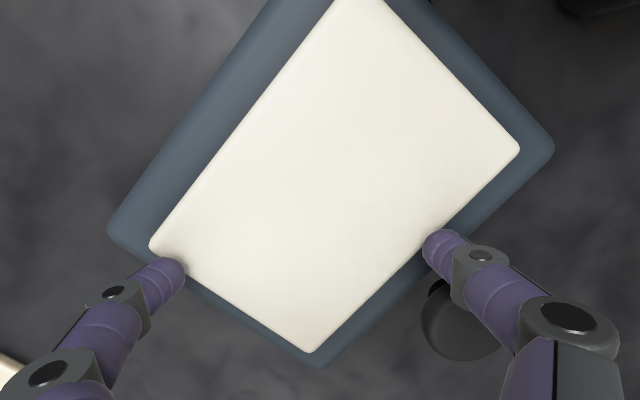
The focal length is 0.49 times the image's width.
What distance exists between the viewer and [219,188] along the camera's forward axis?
0.408ft

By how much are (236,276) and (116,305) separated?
1.82 inches

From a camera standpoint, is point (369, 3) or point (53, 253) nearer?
point (369, 3)

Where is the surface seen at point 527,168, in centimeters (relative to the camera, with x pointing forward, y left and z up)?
(13.6, -8.7, 1.3)

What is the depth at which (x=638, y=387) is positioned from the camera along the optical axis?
20.8 cm

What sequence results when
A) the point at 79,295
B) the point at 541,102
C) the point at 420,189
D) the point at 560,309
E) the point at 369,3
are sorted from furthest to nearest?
the point at 79,295 > the point at 541,102 > the point at 420,189 > the point at 369,3 > the point at 560,309

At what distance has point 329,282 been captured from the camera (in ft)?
0.457

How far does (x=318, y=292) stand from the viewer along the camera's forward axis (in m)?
0.141

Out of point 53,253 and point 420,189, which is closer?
point 420,189

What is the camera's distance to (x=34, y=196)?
154 mm

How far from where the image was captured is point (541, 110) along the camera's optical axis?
5.93 inches

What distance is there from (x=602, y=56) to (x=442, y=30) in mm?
85

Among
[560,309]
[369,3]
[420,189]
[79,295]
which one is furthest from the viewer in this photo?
[79,295]

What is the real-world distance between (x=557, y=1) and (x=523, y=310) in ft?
0.440

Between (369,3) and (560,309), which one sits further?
(369,3)

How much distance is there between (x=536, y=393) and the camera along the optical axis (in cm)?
6.0

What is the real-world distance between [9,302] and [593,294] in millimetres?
321

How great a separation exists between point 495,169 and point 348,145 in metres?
0.059

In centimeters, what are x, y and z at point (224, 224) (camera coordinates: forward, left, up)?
(12.9, 3.8, -1.0)

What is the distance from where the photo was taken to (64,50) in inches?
5.33

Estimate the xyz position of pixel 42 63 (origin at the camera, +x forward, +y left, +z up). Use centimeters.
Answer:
(13.7, 11.7, 5.8)

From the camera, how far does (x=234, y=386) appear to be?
19.5 cm
